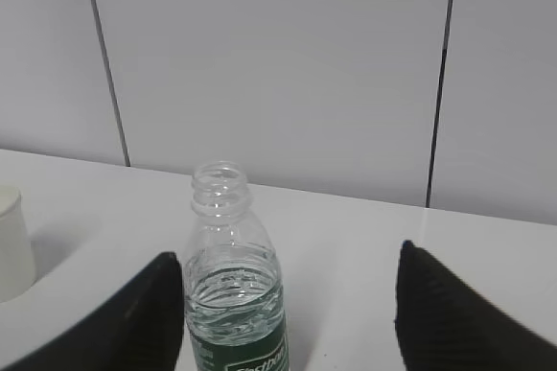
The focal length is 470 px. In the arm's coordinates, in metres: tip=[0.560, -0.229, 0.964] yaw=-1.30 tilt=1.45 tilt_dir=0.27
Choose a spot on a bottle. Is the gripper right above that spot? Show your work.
Bottle: pixel (236, 339)
Going straight down, the gripper lands: below the image
Offset right in the image ≈ -0.034 m
Offset up in the image ≈ 0.091 m
Image right, in the arm's axes = (cos(yaw), sin(yaw)) = (cos(-1.30), sin(-1.30)) = (0.267, -0.964)
Image up, in the arm's axes = (-sin(yaw), cos(yaw)) = (0.964, 0.267)
Move = offset right × image right + offset up × image up = -0.034 × (0.267, -0.964) + 0.091 × (0.964, 0.267) = (0.079, 0.057) m
Target = tip + move = (0.560, -0.229) + (0.079, 0.057) = (0.639, -0.172) m
Distance to move = √(0.079² + 0.057²) = 0.097 m
Lined up (within 0.02 m)? 0.097 ≥ 0.02, so no
